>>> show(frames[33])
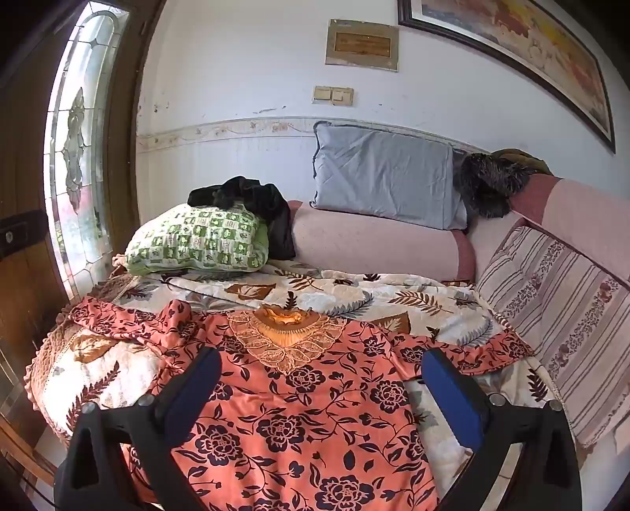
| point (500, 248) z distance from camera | 0.738m |
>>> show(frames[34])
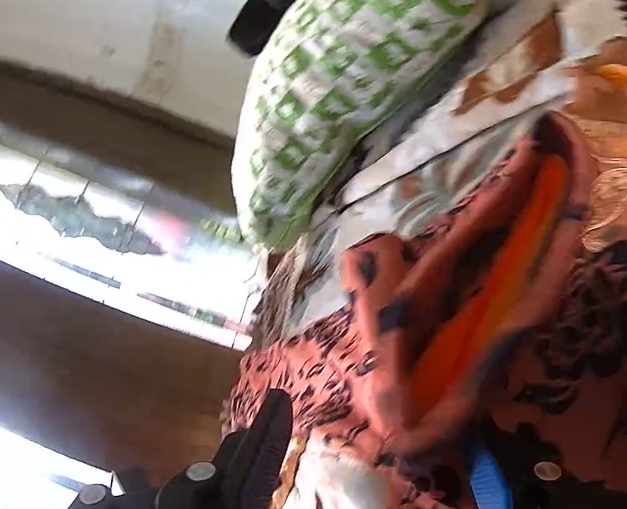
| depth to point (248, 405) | 0.537m |
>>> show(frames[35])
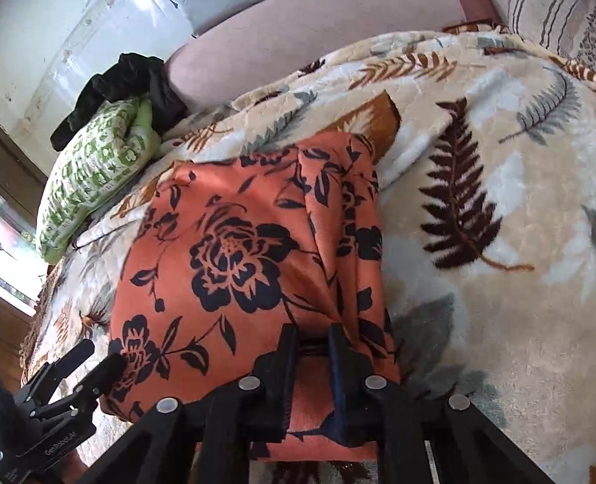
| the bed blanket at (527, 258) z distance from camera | 0.127m |
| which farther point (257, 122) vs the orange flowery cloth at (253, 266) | point (257, 122) |
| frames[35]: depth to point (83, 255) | 0.496m |
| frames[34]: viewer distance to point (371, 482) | 0.221m |
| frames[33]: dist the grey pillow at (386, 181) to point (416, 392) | 0.749m |
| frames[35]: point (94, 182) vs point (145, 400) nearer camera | point (145, 400) |
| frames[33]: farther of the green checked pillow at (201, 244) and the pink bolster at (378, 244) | the pink bolster |
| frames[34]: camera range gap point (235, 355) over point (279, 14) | 0.509m |
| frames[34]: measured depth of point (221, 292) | 1.040m |
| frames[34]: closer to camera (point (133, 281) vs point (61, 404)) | point (61, 404) |
